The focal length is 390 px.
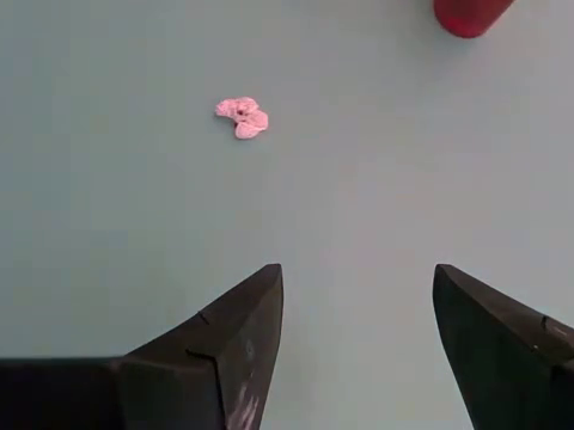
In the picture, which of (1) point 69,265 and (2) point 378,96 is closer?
(1) point 69,265

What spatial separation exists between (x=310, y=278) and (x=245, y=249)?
48 millimetres

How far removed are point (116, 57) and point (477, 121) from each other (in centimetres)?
26.9

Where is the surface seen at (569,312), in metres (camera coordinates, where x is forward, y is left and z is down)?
(0.268, -0.212, 0.073)

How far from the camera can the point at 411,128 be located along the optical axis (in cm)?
28.4

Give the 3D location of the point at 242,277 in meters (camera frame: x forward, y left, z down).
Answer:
(0.261, 0.029, 0.042)

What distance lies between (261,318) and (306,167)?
203 mm

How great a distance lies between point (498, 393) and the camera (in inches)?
2.75

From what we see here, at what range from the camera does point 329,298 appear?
10.28 inches

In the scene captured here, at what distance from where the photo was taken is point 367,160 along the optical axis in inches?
10.95

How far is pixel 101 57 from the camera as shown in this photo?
28.0 cm

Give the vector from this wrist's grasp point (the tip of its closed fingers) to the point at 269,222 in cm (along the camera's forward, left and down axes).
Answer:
(16.0, 3.3, -1.4)

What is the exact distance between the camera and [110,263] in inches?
10.16

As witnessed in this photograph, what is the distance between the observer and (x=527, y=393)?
0.061m

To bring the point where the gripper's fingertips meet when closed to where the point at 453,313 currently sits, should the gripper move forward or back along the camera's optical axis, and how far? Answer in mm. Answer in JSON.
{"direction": "back", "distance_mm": 20}

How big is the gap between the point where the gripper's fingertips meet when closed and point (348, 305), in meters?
0.161

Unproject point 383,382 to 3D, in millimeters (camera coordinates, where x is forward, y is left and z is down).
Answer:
(254, -65, 113)

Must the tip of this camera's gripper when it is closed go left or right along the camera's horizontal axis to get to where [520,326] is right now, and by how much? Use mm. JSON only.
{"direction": "right", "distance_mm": 21}

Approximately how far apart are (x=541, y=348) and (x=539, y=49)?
0.337 m

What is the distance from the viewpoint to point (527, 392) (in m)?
0.061

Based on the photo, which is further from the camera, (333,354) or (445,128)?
(445,128)

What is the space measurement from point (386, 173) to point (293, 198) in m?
0.071

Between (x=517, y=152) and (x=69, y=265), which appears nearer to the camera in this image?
(x=69, y=265)

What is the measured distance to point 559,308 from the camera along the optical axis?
0.878ft

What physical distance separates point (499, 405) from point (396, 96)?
256 mm
